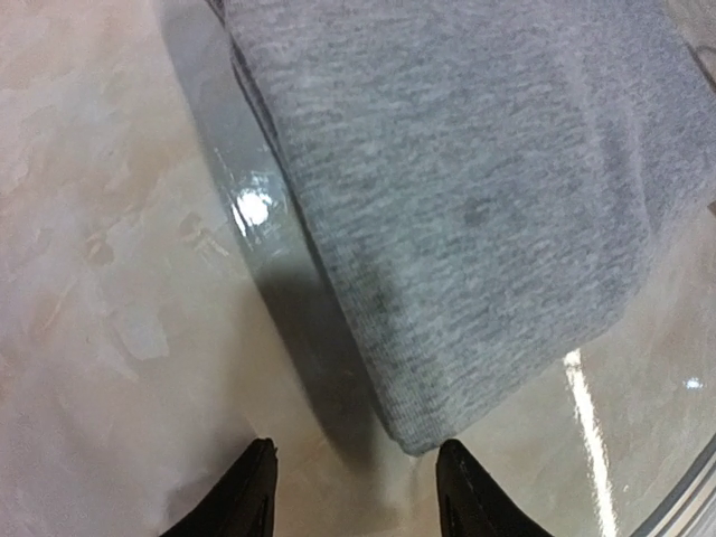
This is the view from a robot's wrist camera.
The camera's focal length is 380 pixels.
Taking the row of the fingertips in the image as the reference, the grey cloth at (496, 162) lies above it.
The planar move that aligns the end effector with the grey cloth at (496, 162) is 3.7 cm to the right and 7.1 cm up.
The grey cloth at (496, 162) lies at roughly 9.4 cm from the camera.
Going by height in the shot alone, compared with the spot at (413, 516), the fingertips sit higher.
